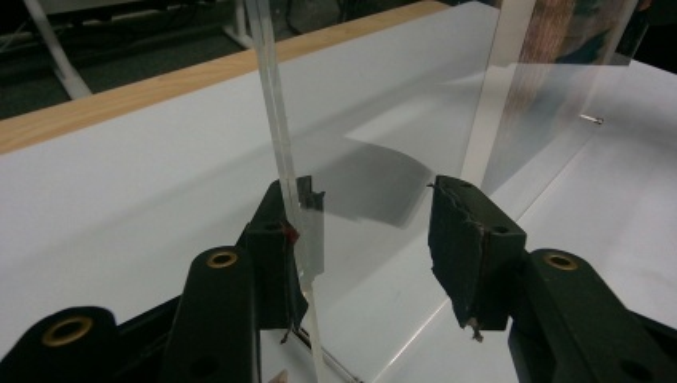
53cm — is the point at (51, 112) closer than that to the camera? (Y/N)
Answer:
Y
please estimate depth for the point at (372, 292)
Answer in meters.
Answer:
0.189m
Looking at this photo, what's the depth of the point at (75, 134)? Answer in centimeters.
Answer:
25.3cm
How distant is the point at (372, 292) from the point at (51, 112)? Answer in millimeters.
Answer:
306mm
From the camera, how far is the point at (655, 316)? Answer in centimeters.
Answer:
19.5cm
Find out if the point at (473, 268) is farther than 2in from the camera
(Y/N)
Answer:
Y
